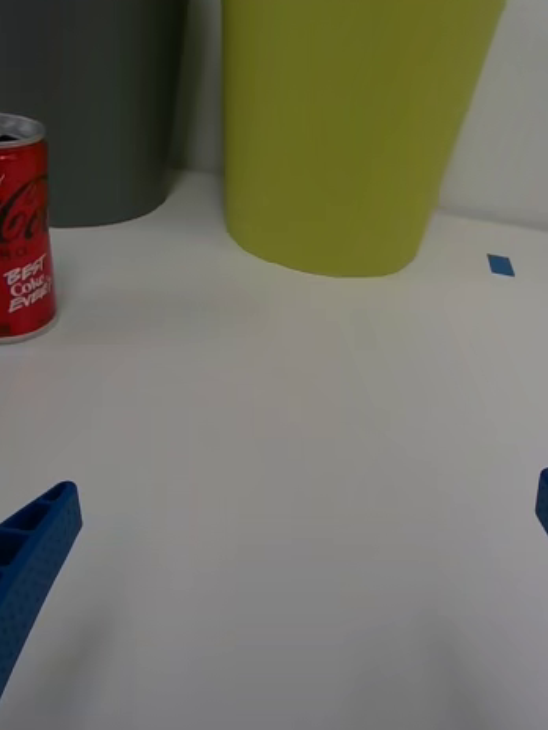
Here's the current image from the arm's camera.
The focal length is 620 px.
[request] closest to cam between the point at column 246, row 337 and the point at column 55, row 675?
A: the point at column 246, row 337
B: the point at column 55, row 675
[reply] B
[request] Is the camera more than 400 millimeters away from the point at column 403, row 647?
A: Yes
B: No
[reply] B
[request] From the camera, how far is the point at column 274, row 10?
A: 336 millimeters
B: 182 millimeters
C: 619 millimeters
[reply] A
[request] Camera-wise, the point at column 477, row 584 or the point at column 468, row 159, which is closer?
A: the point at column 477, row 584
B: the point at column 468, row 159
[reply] A
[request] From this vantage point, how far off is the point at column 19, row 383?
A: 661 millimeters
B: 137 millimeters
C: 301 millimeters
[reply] C
